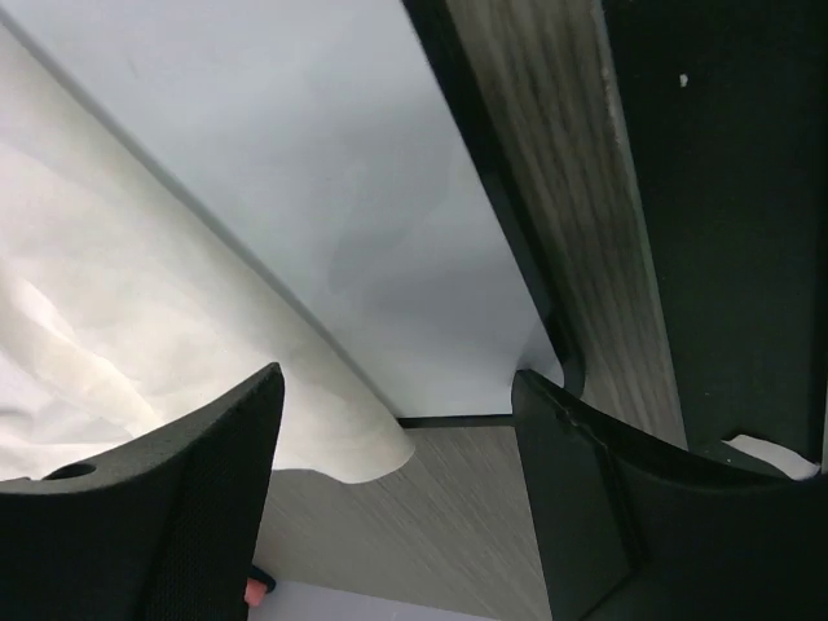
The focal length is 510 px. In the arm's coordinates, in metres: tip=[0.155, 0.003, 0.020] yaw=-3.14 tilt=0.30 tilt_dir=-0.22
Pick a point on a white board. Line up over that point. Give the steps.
White board: pixel (390, 194)
Spot straight below the gripper: (412, 352)
Offset right in the image ~ -0.005 m
Offset up in the image ~ 0.055 m
Image right, in the arm's axes = (cos(yaw), sin(yaw)) = (cos(-3.14), sin(-3.14)) = (-1.000, -0.002)
Image up, in the arm's axes = (-sin(yaw), cos(yaw)) = (0.002, -1.000)
Move = offset right * image right + offset up * image up = -0.005 * (-1.000, -0.002) + 0.055 * (0.002, -1.000) = (0.005, -0.055) m
Target = tip + move = (0.155, 0.003) + (0.005, -0.055) = (0.160, -0.052) m
Distance to move = sqrt(0.005**2 + (-0.055)**2) = 0.055 m
Lined up before the move (within 0.02 m)? 0.055 >= 0.02, so no
